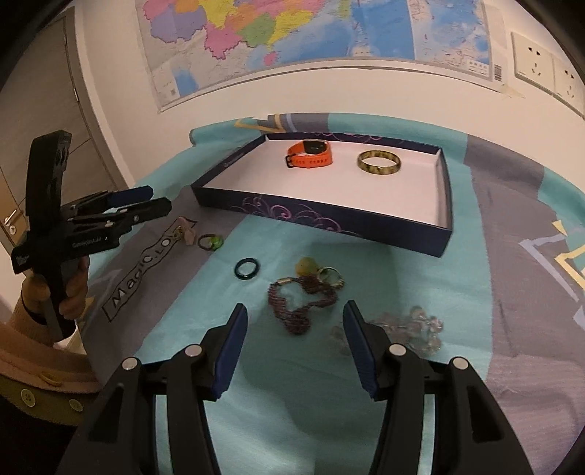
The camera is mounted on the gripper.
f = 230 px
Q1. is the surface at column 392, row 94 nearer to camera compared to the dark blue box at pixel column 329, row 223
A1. No

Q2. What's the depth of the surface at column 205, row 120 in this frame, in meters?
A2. 0.523m

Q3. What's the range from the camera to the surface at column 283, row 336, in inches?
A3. 5.7in

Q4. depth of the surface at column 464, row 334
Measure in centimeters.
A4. 11.3cm

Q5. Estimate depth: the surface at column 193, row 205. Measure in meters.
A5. 0.290m

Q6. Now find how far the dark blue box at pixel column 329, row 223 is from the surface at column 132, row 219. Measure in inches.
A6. 6.8in

